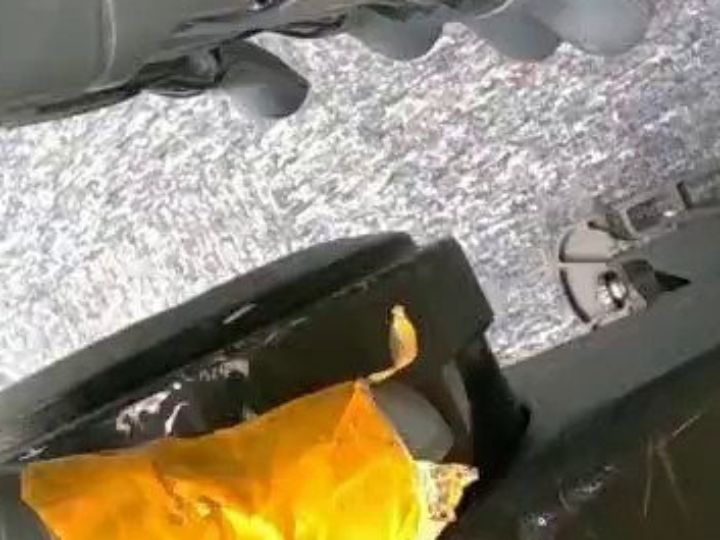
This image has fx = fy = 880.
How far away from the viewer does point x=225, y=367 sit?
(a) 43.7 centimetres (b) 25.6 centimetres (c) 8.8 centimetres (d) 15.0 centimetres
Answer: c
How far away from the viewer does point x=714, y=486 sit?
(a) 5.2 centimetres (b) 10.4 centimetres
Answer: b
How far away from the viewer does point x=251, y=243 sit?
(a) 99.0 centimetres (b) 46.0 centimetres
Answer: b
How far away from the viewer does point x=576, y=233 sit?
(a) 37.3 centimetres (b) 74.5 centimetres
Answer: a
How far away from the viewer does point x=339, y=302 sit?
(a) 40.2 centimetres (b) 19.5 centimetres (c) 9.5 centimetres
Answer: c
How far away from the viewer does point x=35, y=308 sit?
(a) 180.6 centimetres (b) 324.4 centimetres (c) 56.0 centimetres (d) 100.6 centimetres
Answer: c
